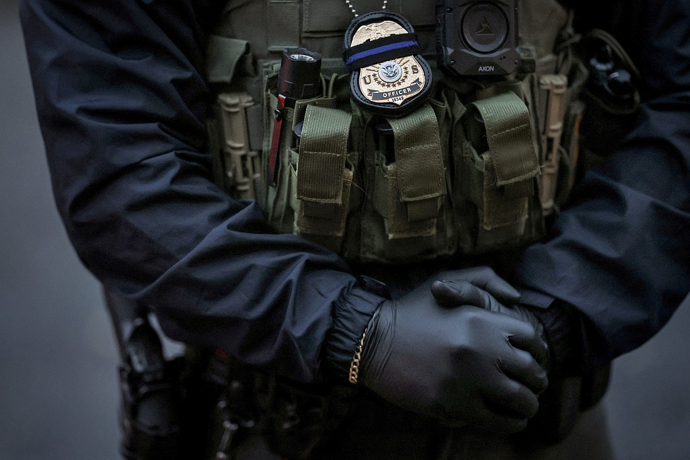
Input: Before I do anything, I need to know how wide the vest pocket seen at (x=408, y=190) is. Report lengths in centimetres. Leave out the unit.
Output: 6.3
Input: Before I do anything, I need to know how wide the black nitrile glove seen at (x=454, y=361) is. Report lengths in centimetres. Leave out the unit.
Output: 11.5
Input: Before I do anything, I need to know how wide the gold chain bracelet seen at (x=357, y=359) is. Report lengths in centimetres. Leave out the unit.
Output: 0.5
